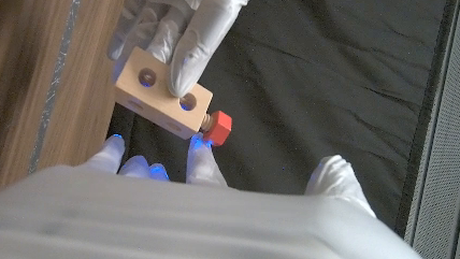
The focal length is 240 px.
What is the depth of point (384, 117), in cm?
64.4
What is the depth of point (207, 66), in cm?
61.4
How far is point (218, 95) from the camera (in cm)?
61.1
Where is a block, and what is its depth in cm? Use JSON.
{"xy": [160, 96], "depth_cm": 16.2}
